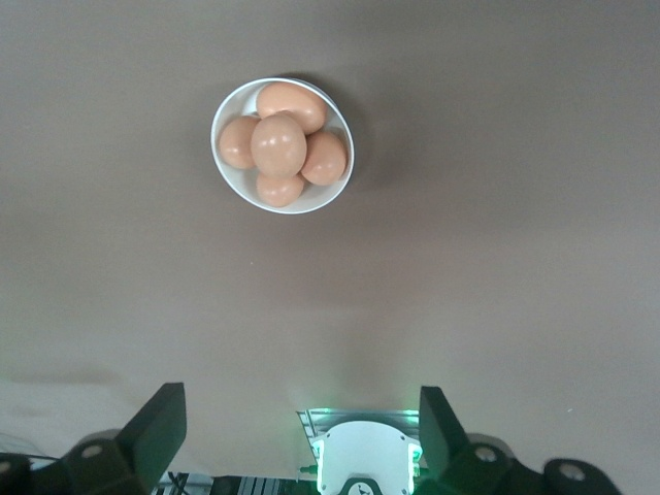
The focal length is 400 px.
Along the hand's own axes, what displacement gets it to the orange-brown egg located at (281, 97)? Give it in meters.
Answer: left by 0.027 m / up by 0.159 m / forward by 0.163 m
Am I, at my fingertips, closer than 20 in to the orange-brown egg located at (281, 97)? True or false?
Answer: true
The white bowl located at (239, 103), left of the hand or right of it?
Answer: left
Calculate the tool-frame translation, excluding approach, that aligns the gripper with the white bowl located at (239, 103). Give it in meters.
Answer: left by 0.065 m / up by 0.161 m
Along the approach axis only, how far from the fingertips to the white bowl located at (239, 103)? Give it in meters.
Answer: 0.191 m
